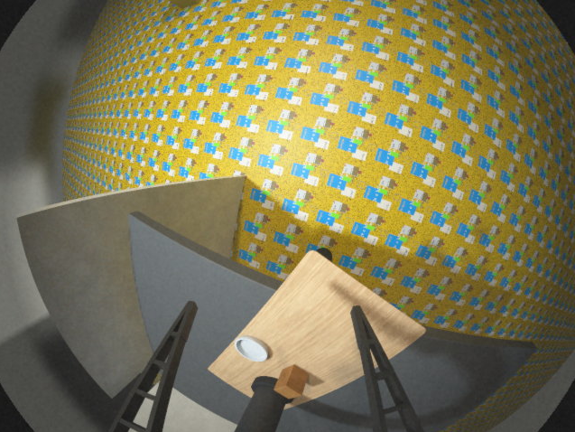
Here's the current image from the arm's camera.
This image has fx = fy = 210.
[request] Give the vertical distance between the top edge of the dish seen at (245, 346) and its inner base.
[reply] 0.008 m
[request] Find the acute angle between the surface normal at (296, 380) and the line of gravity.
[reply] 90°
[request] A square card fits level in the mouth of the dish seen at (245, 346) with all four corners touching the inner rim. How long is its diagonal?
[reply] 0.053 m
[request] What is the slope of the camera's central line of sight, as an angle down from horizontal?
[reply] 69°
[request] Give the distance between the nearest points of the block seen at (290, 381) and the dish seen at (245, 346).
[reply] 0.040 m
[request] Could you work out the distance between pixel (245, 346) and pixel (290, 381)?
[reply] 0.100 m
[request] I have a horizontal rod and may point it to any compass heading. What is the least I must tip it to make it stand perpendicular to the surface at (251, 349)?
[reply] 90°
